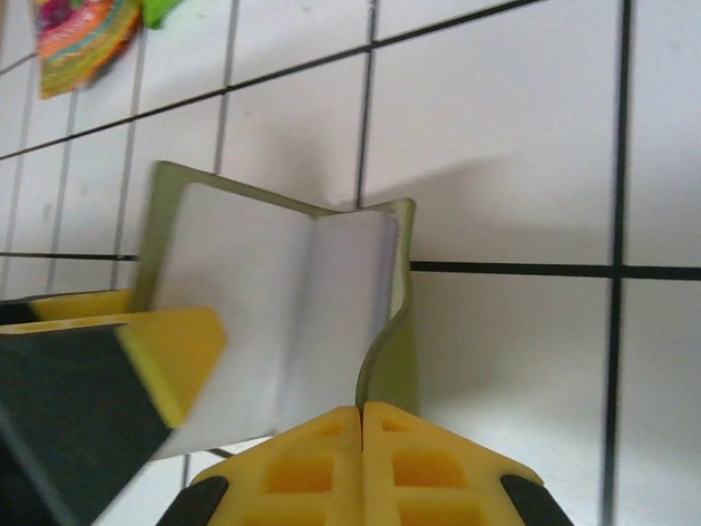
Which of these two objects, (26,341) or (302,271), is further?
(302,271)

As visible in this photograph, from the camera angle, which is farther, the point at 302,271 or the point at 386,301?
the point at 302,271

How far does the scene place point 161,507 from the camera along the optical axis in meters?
0.247

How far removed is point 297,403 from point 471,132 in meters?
0.135

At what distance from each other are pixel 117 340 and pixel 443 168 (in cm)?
12.8

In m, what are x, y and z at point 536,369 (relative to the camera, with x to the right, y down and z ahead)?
(0.062, 0.036, 0.146)

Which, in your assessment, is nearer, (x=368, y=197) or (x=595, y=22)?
(x=595, y=22)

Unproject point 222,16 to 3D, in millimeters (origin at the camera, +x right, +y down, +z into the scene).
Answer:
(-78, -150, 267)

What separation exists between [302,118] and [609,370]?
0.171 m

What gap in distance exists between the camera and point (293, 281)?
0.188m

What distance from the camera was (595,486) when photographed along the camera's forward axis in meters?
0.133

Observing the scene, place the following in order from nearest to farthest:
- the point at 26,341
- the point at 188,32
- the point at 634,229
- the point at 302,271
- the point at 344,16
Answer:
the point at 26,341
the point at 634,229
the point at 302,271
the point at 344,16
the point at 188,32

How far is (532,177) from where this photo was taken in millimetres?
154

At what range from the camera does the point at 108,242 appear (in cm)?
31.3

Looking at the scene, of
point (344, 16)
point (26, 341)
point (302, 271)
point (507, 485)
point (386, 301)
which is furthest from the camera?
point (344, 16)

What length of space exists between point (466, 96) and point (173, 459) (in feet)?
0.789

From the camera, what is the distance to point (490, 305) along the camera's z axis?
157 millimetres

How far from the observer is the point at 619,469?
13.0 cm

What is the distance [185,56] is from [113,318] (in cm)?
22.1

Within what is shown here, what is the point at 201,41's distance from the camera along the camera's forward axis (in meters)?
0.277

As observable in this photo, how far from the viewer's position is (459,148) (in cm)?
17.1

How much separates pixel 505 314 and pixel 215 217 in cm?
10.8

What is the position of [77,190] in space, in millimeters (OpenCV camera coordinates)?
(-219, -59, 351)
